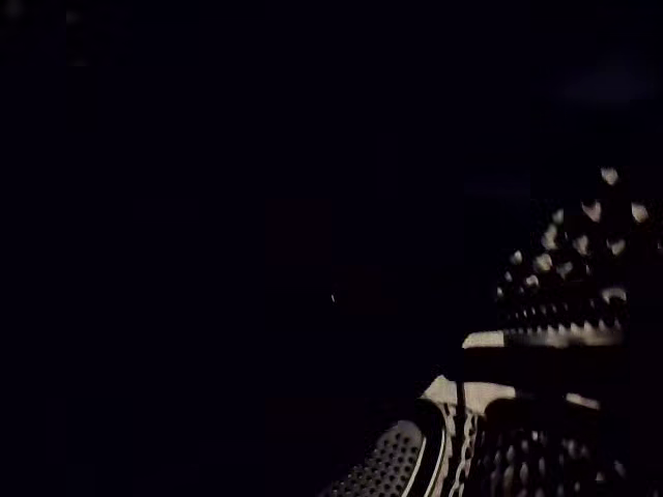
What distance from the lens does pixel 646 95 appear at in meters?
0.115

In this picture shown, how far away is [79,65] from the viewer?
0.181ft

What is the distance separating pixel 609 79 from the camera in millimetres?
108

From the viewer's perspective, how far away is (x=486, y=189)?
106 millimetres

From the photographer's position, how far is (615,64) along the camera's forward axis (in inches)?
4.15

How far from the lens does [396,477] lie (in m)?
0.429

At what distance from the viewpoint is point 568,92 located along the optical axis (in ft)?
0.361
